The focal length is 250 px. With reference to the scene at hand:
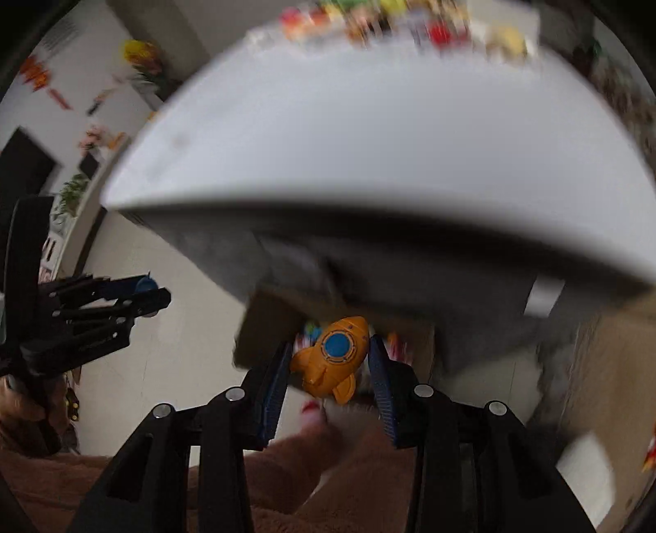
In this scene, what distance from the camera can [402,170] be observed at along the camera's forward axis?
0.147 metres

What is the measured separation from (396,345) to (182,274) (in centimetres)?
105.8

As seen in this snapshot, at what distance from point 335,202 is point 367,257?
0.322ft

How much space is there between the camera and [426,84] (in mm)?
178

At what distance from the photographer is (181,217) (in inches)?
9.50

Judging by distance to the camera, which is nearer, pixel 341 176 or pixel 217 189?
pixel 341 176

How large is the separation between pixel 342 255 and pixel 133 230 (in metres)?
1.875

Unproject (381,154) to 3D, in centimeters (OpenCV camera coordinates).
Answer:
(3.5, -8.9, 15.4)

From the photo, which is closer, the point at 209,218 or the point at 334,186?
the point at 334,186

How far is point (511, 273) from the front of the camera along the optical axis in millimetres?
183

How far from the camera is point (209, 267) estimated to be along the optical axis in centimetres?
45.8

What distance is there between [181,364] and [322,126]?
44.92 inches

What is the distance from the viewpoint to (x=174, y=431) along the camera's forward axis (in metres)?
0.060

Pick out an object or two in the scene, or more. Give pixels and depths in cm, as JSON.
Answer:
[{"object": "orange rocket toy", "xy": [334, 354], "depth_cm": 11.0}]

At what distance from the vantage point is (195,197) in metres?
0.189

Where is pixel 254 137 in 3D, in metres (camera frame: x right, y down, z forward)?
(-0.070, -0.134, 0.195)

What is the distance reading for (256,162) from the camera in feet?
0.593

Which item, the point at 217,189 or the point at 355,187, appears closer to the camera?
the point at 355,187
